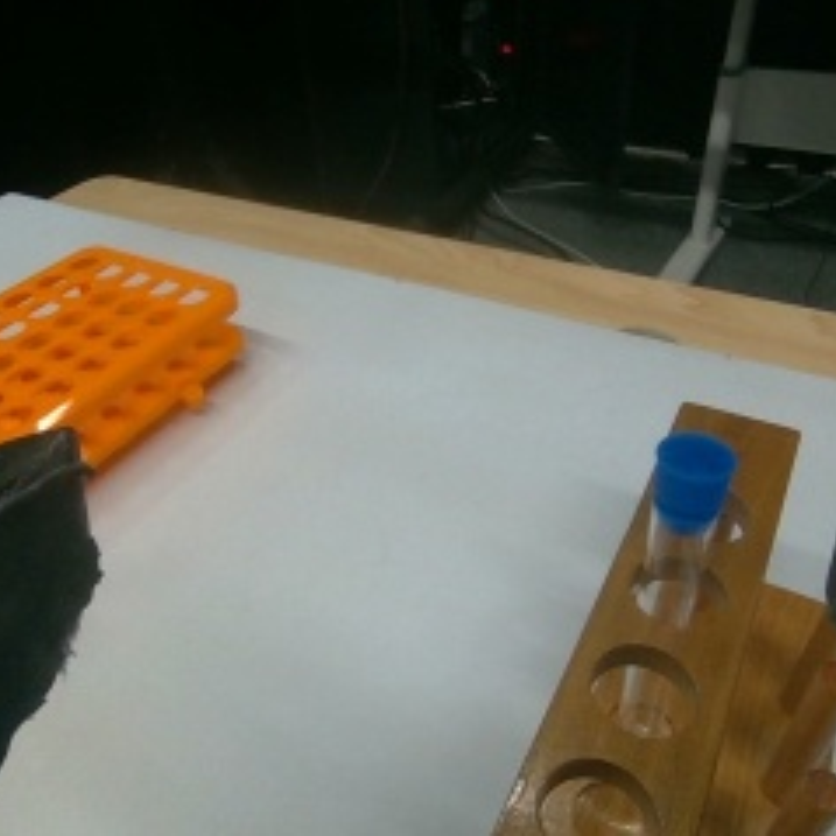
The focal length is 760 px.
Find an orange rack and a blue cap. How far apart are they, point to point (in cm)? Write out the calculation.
Orange rack: pixel (96, 348), depth: about 36.5 cm
Blue cap: pixel (694, 456), depth: about 16.4 cm
Difference across the image: about 20.8 cm
Depth difference = 36.5 - 16.4 = 20.1 cm
Total distance = sqrt(difference across the image^2 + depth difference^2) = sqrt(20.8^2 + 20.1^2) = 28.9 cm
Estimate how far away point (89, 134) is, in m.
1.491
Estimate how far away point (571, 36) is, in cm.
173.6
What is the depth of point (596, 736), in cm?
15.8
